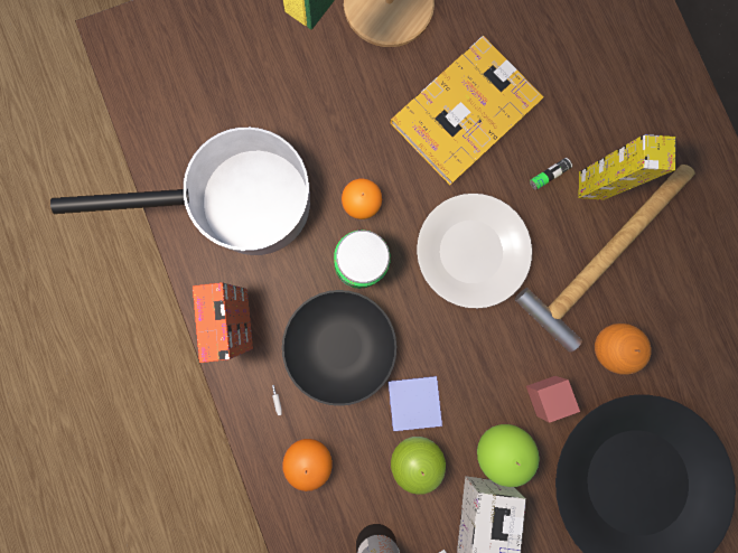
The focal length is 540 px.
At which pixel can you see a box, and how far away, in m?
[222,321], 0.631 m

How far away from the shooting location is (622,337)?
779 millimetres

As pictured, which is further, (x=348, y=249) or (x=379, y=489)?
(x=379, y=489)

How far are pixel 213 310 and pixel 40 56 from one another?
4.793 feet

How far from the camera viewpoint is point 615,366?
78.6 centimetres

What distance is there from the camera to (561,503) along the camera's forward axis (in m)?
0.80

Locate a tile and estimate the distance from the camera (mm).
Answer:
(414, 403), 812 mm

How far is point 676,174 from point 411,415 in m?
0.55

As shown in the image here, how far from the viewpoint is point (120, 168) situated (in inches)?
62.87

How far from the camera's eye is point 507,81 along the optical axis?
0.84 meters

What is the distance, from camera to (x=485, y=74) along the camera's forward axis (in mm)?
837

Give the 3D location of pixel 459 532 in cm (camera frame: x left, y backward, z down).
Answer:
(-13.2, -80.6, 37.3)

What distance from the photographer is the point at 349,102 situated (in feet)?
2.76

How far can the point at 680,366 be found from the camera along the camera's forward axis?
0.84 m

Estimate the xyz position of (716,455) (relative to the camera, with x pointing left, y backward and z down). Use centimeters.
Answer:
(-50.6, -82.0, 26.0)

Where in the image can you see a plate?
[474, 251]

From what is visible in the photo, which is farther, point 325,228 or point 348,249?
point 325,228

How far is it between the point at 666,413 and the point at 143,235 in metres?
1.39

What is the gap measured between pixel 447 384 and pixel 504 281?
0.581 feet
